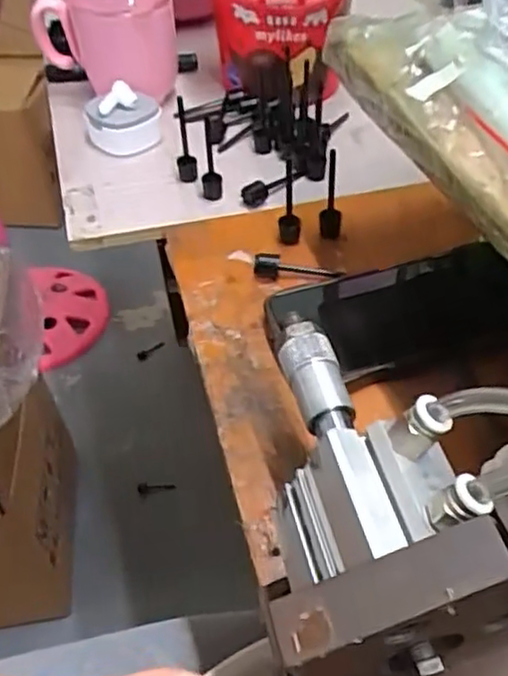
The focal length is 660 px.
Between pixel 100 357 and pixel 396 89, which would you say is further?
pixel 100 357

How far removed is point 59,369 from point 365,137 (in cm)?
93.2

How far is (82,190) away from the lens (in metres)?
0.50

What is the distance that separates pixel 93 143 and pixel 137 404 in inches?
30.36

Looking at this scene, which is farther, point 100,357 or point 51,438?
point 100,357

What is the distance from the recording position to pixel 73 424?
1.22 metres

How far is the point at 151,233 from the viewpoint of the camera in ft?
1.55

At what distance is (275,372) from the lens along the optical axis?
37.0cm

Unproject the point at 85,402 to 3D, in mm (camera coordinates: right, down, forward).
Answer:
(-314, 122, 1266)

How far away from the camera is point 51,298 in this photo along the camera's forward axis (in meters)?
1.41

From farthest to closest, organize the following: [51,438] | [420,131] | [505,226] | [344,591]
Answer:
[51,438], [420,131], [505,226], [344,591]

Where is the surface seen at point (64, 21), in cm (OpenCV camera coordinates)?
(-15.1, -25.4, 55.6)

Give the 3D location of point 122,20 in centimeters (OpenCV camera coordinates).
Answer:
(-9.7, -23.7, 51.4)

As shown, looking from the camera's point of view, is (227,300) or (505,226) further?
(227,300)

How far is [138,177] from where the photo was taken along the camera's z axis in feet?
1.66

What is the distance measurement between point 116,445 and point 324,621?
1038 millimetres

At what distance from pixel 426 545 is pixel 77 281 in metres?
1.34

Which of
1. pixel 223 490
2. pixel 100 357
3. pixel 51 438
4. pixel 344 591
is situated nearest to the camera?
pixel 344 591

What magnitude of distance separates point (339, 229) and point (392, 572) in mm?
298

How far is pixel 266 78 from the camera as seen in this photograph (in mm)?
547

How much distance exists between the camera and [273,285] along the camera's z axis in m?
0.41

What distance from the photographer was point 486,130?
0.27 meters

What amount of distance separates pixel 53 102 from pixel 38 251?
1085 mm
